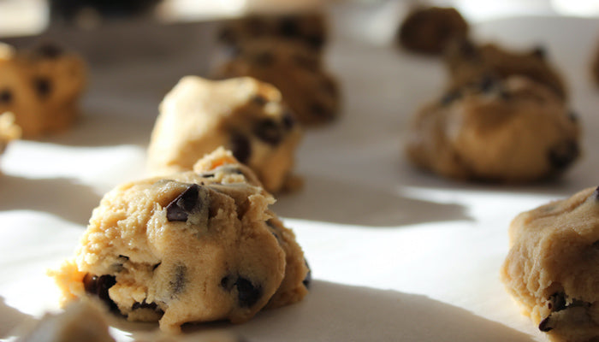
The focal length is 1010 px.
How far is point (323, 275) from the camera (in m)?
0.216
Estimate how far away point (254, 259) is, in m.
0.189
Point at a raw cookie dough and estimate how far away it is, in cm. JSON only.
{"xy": [187, 248], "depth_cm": 18.4}
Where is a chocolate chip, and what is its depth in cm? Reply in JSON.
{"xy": [184, 204], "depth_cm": 18.2}
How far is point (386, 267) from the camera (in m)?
0.222
